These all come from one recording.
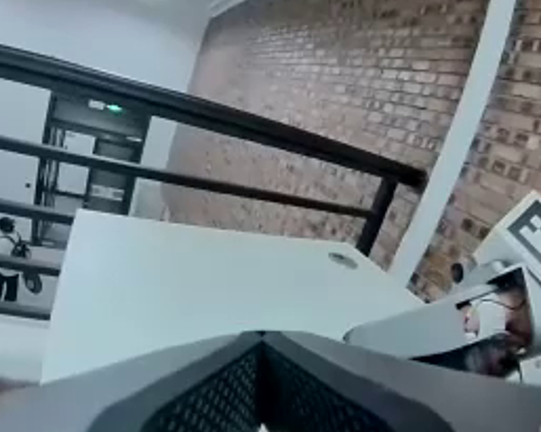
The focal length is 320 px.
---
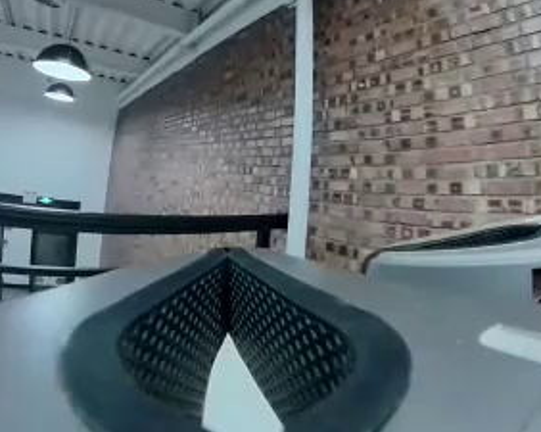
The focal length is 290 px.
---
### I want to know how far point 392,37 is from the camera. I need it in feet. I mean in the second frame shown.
3.7

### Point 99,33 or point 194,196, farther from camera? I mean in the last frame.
point 99,33

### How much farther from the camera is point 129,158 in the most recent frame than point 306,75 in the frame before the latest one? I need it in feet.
7.5

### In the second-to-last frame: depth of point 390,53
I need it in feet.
5.0

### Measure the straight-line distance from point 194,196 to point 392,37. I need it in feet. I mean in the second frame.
6.7

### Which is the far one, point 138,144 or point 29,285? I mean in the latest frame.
point 29,285

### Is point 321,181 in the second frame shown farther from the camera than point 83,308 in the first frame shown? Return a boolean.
true

